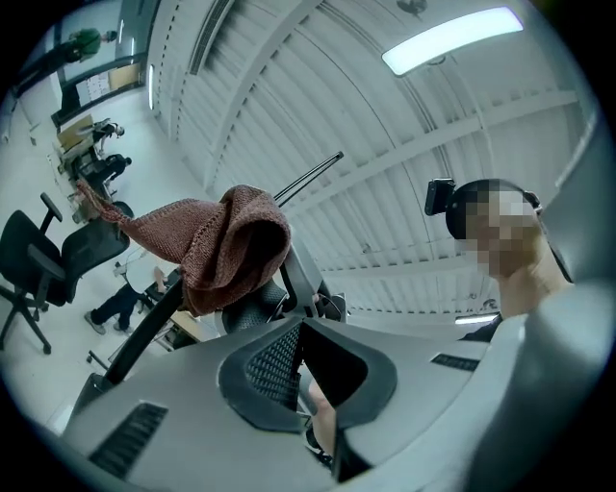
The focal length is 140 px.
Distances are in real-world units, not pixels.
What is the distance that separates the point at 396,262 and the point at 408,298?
103.0 cm

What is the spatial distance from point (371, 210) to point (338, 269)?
59.14 inches

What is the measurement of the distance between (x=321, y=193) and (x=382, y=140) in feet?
2.947

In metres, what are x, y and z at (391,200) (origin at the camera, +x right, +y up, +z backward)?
(0.951, 0.472, -1.449)

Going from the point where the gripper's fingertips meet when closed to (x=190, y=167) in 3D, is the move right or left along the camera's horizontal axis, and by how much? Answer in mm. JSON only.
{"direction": "left", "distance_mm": 2940}

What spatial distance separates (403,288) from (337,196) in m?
2.016

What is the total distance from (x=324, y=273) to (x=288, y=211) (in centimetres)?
158.2

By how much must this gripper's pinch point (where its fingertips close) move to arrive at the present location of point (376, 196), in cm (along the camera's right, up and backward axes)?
(79.7, 57.8, -140.1)

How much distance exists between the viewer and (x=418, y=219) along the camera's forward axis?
4.612 ft

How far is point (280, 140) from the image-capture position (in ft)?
5.252

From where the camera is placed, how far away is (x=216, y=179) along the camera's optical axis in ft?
9.363

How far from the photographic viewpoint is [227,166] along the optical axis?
2399 millimetres

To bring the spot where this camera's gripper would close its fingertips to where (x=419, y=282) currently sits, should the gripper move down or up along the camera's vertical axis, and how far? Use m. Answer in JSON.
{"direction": "down", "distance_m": 0.589}

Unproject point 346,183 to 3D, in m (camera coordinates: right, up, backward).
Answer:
(0.446, 0.663, -1.514)

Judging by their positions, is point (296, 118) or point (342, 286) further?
point (342, 286)

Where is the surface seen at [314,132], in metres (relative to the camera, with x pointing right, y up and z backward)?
(0.092, 1.203, -1.353)

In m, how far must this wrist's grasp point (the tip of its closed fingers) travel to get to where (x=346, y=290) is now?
3.457

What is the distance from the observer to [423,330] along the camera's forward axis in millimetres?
2468

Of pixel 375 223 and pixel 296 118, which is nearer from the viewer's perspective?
pixel 296 118

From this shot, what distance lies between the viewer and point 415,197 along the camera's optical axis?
1.279 m

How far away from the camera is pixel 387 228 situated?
1.700 m

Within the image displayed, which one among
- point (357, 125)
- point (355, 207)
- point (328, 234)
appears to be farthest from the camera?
point (328, 234)

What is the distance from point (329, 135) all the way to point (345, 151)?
0.237 m

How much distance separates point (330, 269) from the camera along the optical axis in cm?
298.3

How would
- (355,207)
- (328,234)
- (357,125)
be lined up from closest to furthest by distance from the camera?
(357,125), (355,207), (328,234)

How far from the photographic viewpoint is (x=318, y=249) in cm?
271.7

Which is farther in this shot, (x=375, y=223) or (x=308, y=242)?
(x=308, y=242)
